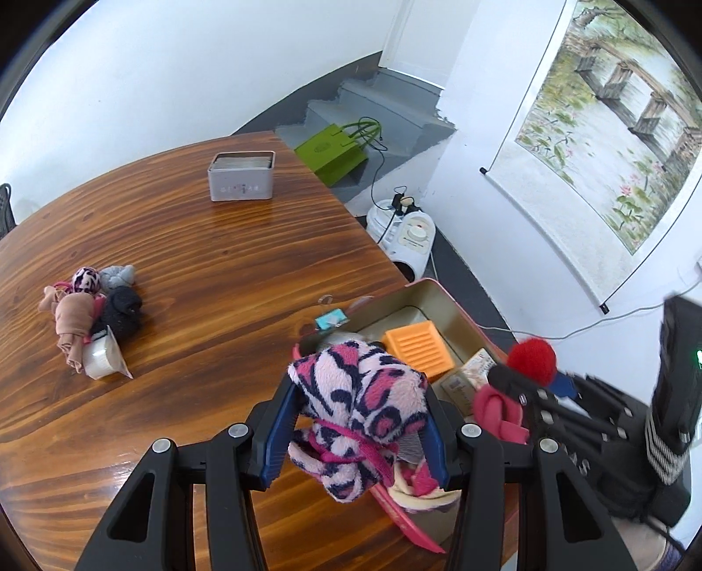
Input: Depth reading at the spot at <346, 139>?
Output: Roughly 101.9 cm from the viewpoint.
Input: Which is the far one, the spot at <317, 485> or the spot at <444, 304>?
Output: The spot at <444, 304> is farther.
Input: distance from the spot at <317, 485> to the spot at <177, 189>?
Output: Just about 51.8 cm.
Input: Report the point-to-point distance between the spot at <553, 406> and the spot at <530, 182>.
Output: About 106.9 cm, straight-line.
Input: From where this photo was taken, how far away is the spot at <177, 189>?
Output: It's 38.9 cm away.
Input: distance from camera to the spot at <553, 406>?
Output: The camera is 11.3 cm from the spot at <553, 406>.
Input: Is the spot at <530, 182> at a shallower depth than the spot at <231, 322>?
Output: No.
